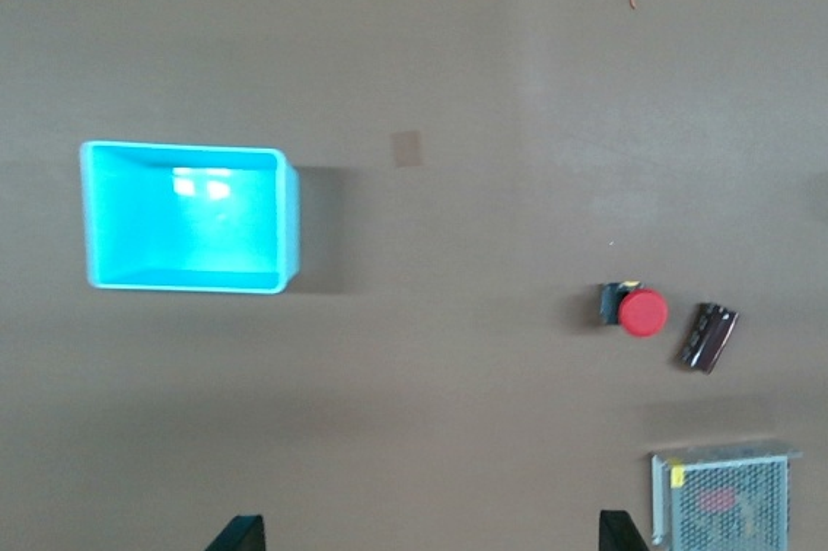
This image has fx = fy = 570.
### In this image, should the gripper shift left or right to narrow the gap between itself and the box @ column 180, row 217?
left

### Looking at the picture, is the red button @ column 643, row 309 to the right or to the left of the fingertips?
right

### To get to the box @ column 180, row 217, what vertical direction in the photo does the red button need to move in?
up

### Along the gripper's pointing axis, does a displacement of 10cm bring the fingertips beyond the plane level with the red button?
No.

